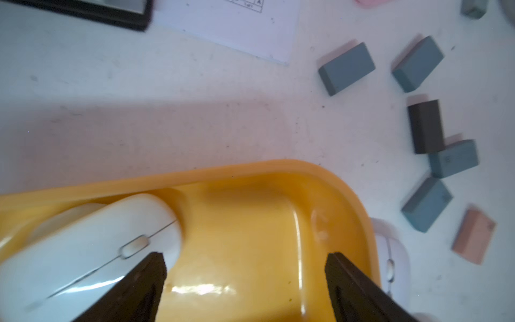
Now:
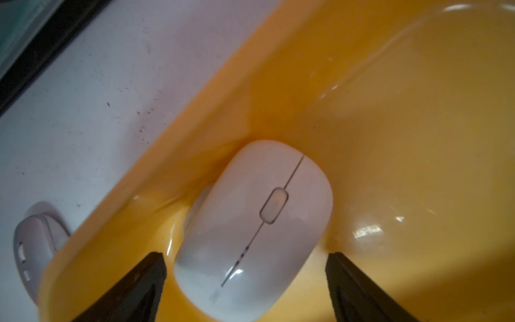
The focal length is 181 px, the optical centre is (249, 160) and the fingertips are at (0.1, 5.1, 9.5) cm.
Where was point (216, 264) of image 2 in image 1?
[51, 277]
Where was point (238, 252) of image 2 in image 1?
[82, 272]
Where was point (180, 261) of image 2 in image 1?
[13, 262]
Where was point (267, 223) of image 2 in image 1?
[122, 257]
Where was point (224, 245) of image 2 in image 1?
[71, 263]
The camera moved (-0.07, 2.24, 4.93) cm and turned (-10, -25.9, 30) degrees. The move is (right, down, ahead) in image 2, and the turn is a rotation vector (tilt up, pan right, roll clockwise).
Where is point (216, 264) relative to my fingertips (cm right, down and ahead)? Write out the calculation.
Match in image 1: (51, 277)
Lens distortion: small, but non-square pixels can throw off triangulation
Estimated depth ≈ 8.3 cm
Right of the camera ≈ -1.5 cm
Down from the camera ≈ 4.5 cm
Offset = (right, down, depth) − fingertips = (-1.5, 4.5, 8.3) − (0.1, 5.1, 9.5) = (-1.6, -0.6, -1.2) cm
Would the fingertips close on that exact spot? maybe
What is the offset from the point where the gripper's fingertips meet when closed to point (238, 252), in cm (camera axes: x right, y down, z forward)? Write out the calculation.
Match in image 1: (82, 272)
Lens distortion: small
Corrected for the turn = (82, 272) rotated by (10, 25.9, -30) degrees = (246, 250)
Disparity in x = 246 − 238 = 8 px, too small to triangulate
Estimated depth ≈ 8.2 cm
Right of the camera ≈ -0.5 cm
Down from the camera ≈ 3.9 cm
Offset = (right, down, depth) − fingertips = (-0.5, 3.9, 8.2) − (0.1, 5.1, 9.5) = (-0.6, -1.2, -1.3) cm
Would the fingertips close on that exact spot? maybe
